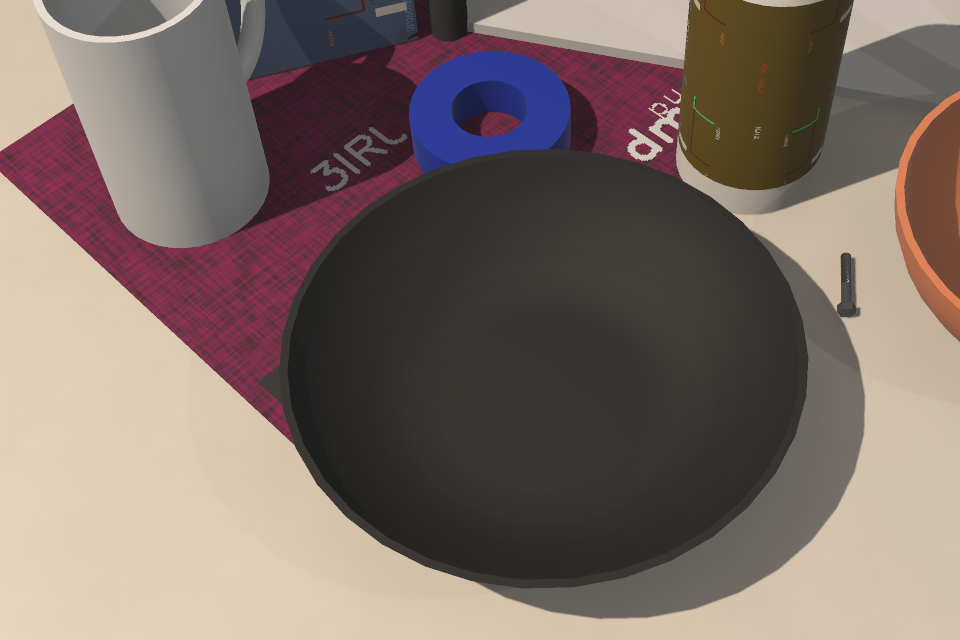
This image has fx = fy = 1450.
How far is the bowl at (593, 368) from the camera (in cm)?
50.3
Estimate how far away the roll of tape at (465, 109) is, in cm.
60.7
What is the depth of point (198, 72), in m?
0.525
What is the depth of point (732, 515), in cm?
46.6
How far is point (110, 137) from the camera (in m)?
0.542
